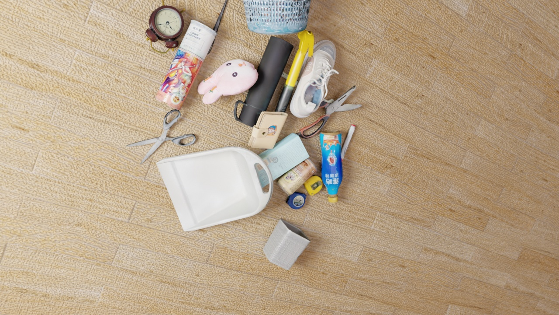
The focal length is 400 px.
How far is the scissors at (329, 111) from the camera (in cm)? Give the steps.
Edge pixels: (298, 135), (355, 85)
True size parallel to the image plane ≈ 21.9 cm
Apparent size = √((355 − 298)² + (135 − 85)²) = 76 px
Distance from the camera = focal length × true size ÷ apparent size = 400 × 21.9 ÷ 76 = 115.3 cm
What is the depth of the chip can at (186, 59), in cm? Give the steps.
Edge pixels: (204, 24), (166, 104)
True size parallel to the image plane ≈ 22.0 cm
Apparent size = √((204 − 166)² + (104 − 24)²) = 89 px
Distance from the camera = focal length × true size ÷ apparent size = 400 × 22.0 ÷ 89 = 98.9 cm
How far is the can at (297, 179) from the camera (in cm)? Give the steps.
Edge pixels: (282, 189), (313, 162)
True size parallel to the image plane ≈ 12.0 cm
Apparent size = √((313 − 282)² + (189 − 162)²) = 41 px
Distance from the camera = focal length × true size ÷ apparent size = 400 × 12.0 ÷ 41 = 117.1 cm
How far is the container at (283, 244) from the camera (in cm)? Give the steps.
Edge pixels: (296, 226), (274, 264)
True size parallel to the image plane ≈ 13.0 cm
Apparent size = √((296 − 274)² + (264 − 226)²) = 44 px
Distance from the camera = focal length × true size ÷ apparent size = 400 × 13.0 ÷ 44 = 118.2 cm
